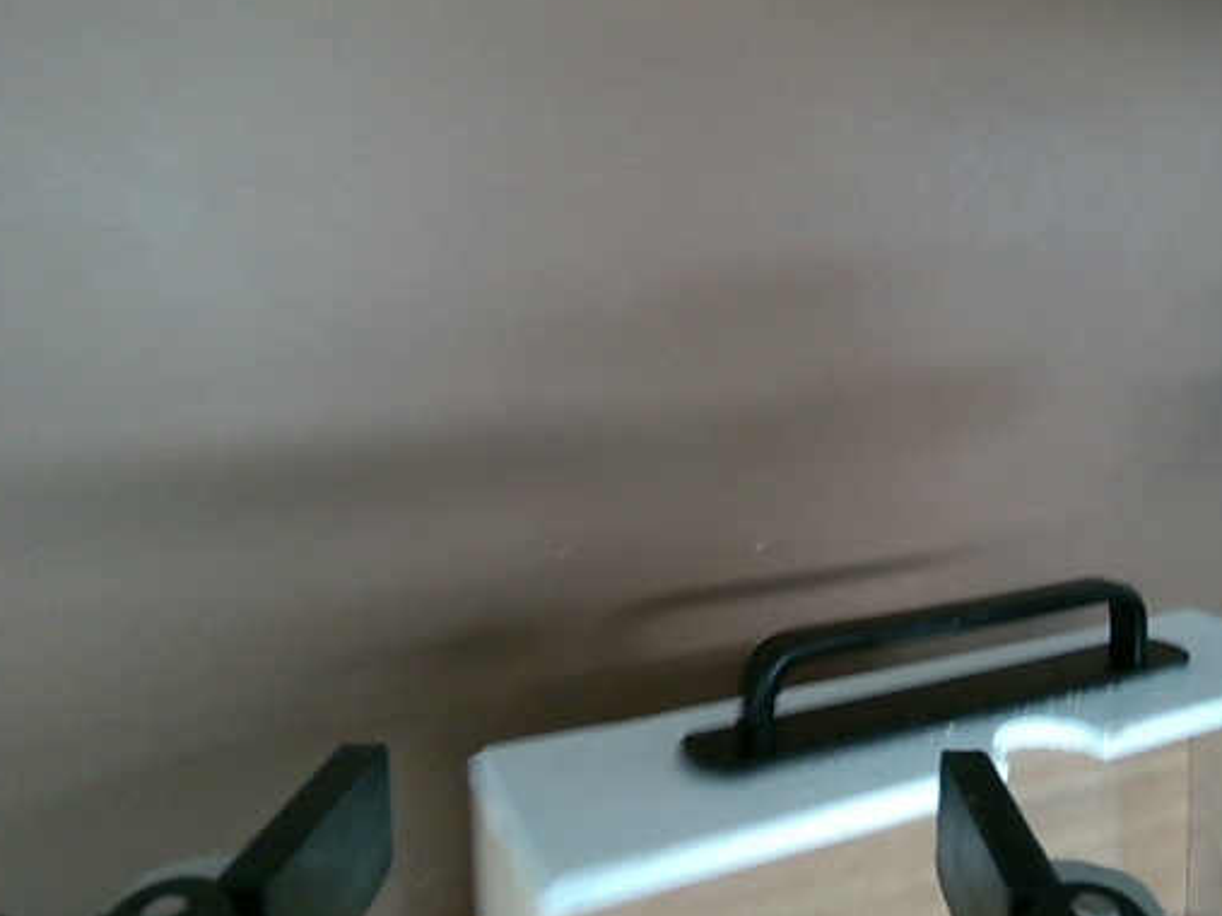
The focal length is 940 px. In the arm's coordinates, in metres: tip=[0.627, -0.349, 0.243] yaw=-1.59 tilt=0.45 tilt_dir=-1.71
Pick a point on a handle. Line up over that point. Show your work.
Handle: at (811, 644)
Where the gripper would land: (443, 497)
Offset right in the image ≈ 0.100 m
Offset up in the image ≈ -0.037 m
Image right, in the arm's axes = (cos(yaw), sin(yaw)) = (cos(-1.59), sin(-1.59)) = (-0.019, -1.000)
Image up, in the arm's axes = (-sin(yaw), cos(yaw)) = (1.000, -0.019)
Move = offset right * image right + offset up * image up = 0.100 * (-0.019, -1.000) + (-0.037) * (1.000, -0.019) = (-0.039, -0.099) m
New position = tip + move = (0.627, -0.349) + (-0.039, -0.099) = (0.588, -0.448) m
Length of the move = sqrt((-0.039)^2 + (-0.099)^2) = 0.106 m
Lined up before moving (within 0.02 m)? 0.106 >= 0.02, so no
